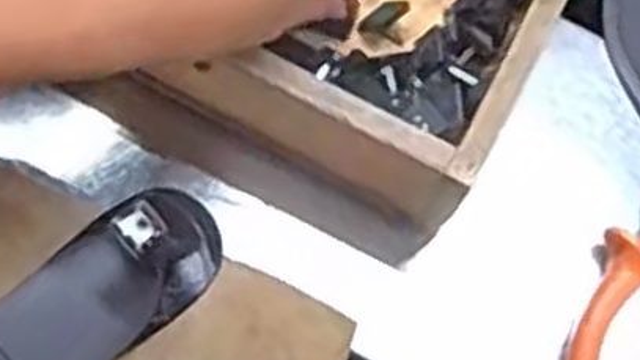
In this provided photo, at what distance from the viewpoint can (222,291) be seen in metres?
0.46

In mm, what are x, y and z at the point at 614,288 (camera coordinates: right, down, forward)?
(124, 45, 505)

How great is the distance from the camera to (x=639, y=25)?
22.60 inches

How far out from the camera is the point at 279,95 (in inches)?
19.48

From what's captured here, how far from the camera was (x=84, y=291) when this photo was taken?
450 millimetres

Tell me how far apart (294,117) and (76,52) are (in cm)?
11.8

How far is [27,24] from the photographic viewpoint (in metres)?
0.40

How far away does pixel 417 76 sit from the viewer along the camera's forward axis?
514 millimetres

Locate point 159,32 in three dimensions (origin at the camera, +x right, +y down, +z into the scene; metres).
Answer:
(-0.059, -0.054, 0.419)

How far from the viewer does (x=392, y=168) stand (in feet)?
1.65

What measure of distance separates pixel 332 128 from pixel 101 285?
4.74 inches

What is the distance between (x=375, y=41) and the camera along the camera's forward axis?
20.93 inches

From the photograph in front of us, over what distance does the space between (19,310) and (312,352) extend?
0.12 m

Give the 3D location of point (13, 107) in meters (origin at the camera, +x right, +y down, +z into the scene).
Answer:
(-0.138, -0.032, 0.512)

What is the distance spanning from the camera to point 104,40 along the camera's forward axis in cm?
41.4
